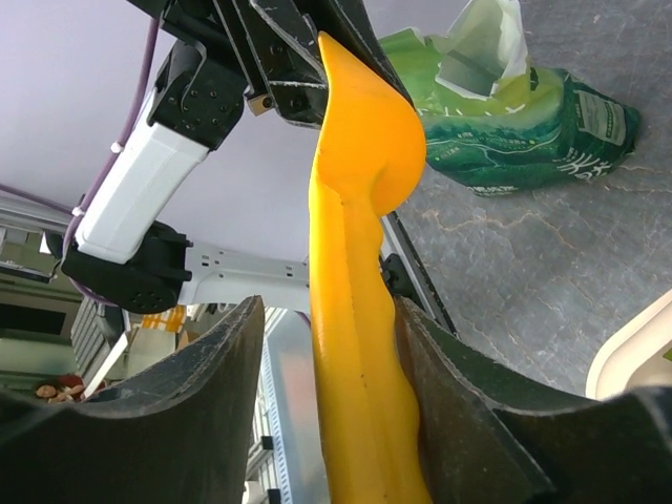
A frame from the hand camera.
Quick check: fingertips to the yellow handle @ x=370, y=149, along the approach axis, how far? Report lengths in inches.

Looks like 2 in.

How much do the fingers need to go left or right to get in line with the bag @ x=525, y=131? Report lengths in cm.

About 18 cm right, I think.

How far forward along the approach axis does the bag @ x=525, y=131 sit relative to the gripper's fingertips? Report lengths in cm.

Still 26 cm.

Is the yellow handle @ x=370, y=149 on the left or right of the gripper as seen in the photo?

Right.

